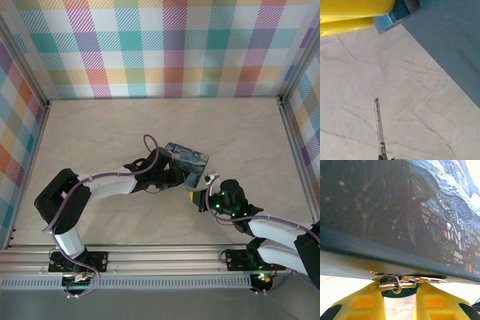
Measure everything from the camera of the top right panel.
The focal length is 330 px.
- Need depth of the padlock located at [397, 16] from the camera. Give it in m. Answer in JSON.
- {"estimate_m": 0.115}
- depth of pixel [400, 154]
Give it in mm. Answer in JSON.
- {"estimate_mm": 170}
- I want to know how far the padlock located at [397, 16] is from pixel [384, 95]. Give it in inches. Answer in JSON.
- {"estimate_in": 3.2}
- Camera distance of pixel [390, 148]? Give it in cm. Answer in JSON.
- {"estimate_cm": 17.5}
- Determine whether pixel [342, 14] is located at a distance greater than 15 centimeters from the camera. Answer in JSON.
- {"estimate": false}
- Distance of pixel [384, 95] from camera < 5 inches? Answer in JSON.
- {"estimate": false}
